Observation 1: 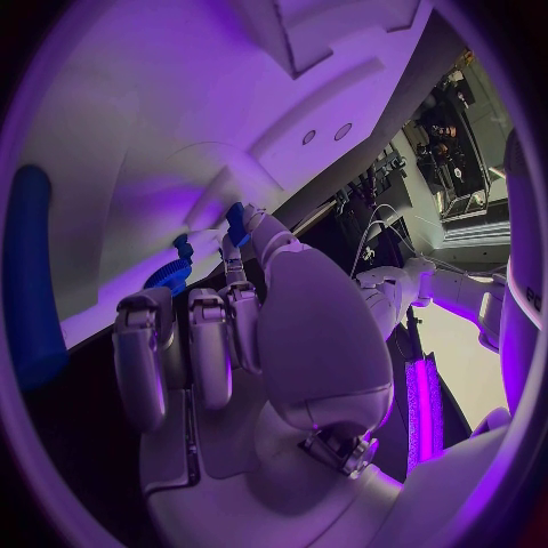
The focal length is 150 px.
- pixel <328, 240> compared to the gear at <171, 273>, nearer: The gear at <171, 273>.
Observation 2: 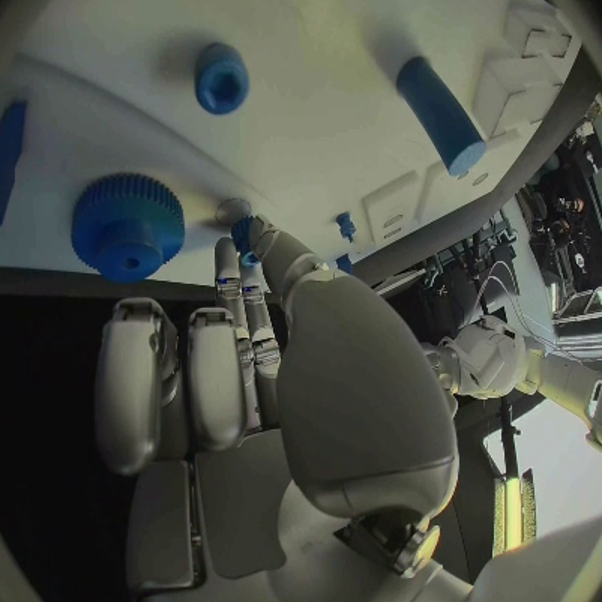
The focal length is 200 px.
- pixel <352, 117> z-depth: 0.084 meters.
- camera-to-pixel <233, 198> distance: 0.111 meters.
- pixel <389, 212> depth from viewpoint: 0.186 meters.
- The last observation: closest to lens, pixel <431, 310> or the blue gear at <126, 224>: The blue gear at <126, 224>.
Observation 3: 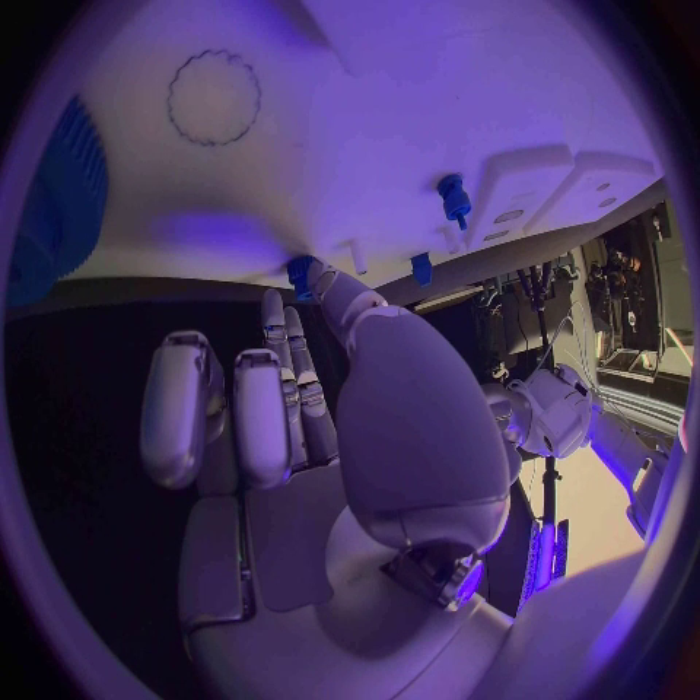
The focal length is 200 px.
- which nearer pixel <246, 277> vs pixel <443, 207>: Pixel <443, 207>.
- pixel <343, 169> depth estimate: 0.064 meters.
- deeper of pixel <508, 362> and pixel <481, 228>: Pixel <508, 362>.
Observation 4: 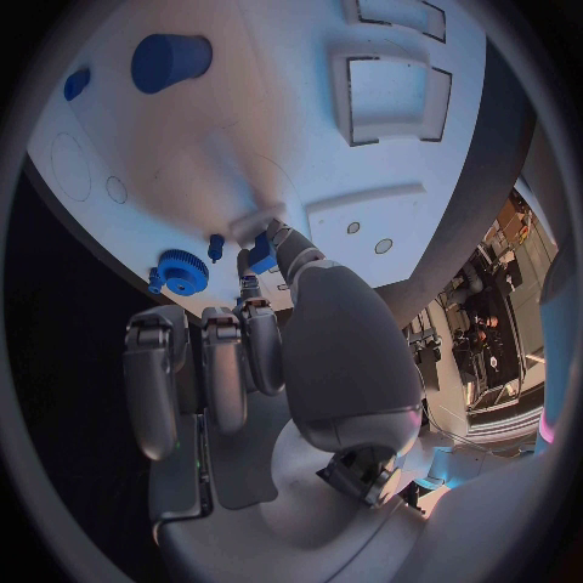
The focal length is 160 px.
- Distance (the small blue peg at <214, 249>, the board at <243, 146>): 0.079 meters.
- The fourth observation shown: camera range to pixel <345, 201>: 0.126 meters.
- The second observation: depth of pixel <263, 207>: 0.129 meters.
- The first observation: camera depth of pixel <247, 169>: 0.110 meters.
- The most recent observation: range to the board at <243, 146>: 0.091 meters.
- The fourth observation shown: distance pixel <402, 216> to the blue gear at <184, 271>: 0.235 meters.
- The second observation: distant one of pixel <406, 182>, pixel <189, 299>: Pixel <189, 299>.
